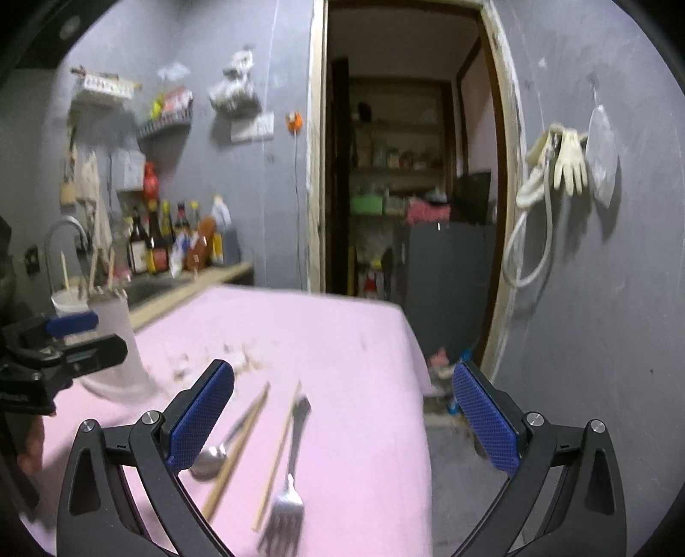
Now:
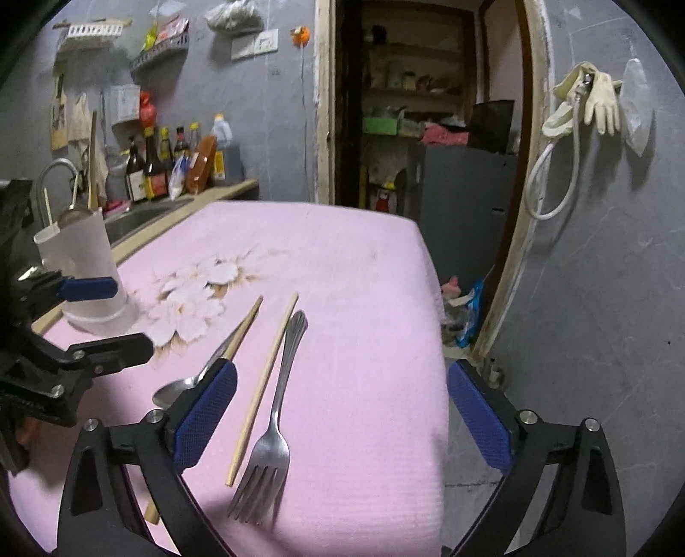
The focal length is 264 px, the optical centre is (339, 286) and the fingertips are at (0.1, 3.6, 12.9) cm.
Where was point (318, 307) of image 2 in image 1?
[319, 393]
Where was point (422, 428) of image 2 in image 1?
[409, 482]
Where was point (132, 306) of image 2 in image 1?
[150, 382]
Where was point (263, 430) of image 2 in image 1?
[281, 488]
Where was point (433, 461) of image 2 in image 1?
[420, 505]
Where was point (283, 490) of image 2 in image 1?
[299, 531]
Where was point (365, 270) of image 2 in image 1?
[358, 359]
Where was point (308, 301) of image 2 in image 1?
[310, 388]
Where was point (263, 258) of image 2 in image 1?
[267, 347]
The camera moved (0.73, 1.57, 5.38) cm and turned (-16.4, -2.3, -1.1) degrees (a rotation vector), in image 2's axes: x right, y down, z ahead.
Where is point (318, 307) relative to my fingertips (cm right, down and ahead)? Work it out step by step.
Match in image 1: (319, 393)
Lens distortion: too large to triangulate
Depth ≈ 25.5 cm
Right of the camera = (x − centre x) × depth / focal length = (318 − 339) × 25.5 / 264 = -2.0 cm
Down from the camera = (y − centre y) × depth / focal length = (307 − 286) × 25.5 / 264 = 2.0 cm
From the fingertips = (right, down, depth) − fingertips = (-2.0, 2.0, 25.5) − (0.1, 3.6, 12.9) = (-2.1, -1.6, 12.6) cm
Between the fingers? no
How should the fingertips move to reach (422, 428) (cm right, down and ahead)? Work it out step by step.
Match in image 1: (409, 482)
Lens distortion: too large to triangulate
Depth ≈ 14.9 cm
Right of the camera ≈ 5.4 cm
Down from the camera ≈ 9.4 cm
From the fingertips = (right, down, depth) − fingertips = (5.4, 9.4, 14.9) − (0.1, 3.6, 12.9) = (5.3, 5.8, 2.0) cm
Between the fingers? no
